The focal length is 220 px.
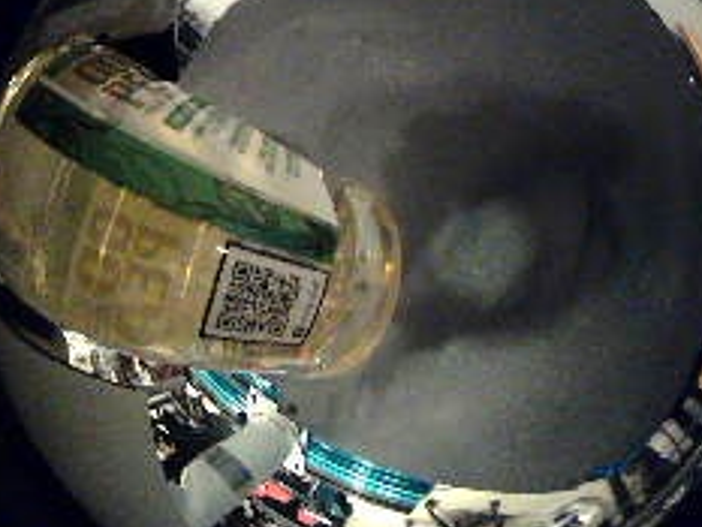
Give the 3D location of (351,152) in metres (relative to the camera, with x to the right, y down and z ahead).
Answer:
(-0.002, -0.115, 0.217)

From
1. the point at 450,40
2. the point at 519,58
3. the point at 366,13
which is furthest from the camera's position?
the point at 366,13

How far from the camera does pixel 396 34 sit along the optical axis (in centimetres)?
18.6

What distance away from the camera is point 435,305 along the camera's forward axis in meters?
0.189

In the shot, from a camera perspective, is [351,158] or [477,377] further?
[351,158]

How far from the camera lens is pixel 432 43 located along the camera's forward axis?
0.556ft

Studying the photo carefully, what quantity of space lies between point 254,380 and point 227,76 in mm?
583

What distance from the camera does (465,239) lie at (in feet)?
0.578

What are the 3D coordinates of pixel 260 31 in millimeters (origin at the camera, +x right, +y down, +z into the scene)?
(-217, -465, 301)

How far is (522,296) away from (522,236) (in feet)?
0.169

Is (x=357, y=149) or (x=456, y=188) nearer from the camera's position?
(x=456, y=188)

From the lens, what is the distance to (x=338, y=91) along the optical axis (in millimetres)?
221

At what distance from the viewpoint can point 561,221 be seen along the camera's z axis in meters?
0.139

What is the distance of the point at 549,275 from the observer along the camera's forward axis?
147mm

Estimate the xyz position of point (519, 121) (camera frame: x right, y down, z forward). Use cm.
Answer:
(15.6, -12.6, 14.5)

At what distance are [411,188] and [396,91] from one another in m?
0.114

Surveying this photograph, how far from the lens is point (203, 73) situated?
380mm

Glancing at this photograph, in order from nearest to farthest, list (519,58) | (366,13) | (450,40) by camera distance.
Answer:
1. (519,58)
2. (450,40)
3. (366,13)

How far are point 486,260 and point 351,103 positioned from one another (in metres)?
0.220

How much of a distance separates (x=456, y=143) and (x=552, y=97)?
0.394ft

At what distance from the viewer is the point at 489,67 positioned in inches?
5.81
